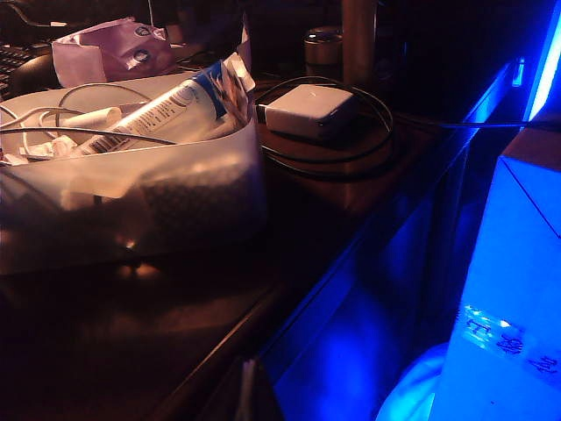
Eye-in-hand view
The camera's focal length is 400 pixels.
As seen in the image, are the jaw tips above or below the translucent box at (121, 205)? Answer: Below.
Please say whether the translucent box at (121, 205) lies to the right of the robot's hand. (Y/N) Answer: N
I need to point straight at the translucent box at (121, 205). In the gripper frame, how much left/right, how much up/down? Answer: Left: 104 mm, down: 56 mm.
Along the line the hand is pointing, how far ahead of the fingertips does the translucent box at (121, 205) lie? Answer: Approximately 164 mm.
